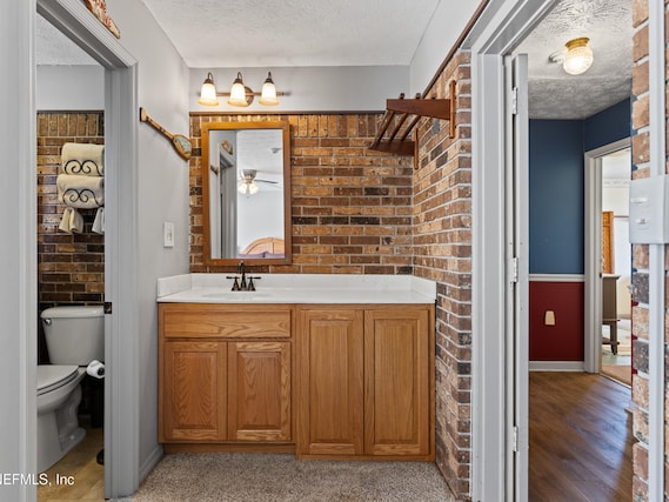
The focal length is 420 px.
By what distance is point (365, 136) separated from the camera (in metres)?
2.86

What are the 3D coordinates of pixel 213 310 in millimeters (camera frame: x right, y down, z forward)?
(-665, 329, 2290)

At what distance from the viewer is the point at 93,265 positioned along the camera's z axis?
2.75 metres

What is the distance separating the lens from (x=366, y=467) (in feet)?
7.31

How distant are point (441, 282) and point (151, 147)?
1.67 metres

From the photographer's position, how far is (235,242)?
285 cm

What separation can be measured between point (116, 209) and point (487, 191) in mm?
1677

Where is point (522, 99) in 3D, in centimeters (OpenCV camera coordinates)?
(78, -63, 177)

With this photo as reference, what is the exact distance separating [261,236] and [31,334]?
1.71 m

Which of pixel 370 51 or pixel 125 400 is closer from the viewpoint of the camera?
pixel 125 400

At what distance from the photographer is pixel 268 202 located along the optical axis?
284 centimetres

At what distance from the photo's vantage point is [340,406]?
88.8 inches

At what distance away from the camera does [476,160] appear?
182 cm

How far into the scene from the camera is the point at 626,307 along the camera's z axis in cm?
692

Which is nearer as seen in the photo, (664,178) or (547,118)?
(664,178)

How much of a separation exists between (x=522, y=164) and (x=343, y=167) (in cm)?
133

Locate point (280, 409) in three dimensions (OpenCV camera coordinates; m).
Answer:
(-0.30, 0.87, 2.30)

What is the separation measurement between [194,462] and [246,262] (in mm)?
1230

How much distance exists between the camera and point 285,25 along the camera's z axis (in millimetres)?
2344

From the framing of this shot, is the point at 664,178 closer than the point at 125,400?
Yes

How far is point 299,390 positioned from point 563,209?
315 centimetres

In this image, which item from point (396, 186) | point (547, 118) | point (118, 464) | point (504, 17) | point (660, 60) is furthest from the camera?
point (547, 118)

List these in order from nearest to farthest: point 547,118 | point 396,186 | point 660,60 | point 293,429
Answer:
point 660,60 → point 293,429 → point 396,186 → point 547,118
